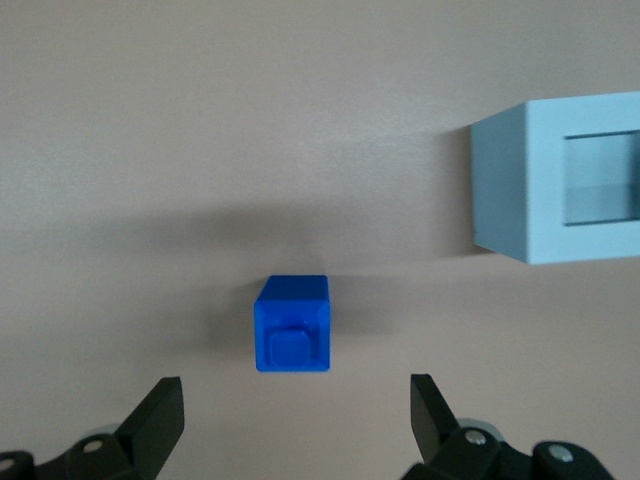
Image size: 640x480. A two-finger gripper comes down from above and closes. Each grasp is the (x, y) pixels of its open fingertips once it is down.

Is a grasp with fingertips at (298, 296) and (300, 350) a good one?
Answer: No

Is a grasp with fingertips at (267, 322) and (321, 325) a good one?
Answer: No

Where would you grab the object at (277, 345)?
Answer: [[243, 324], [344, 323]]

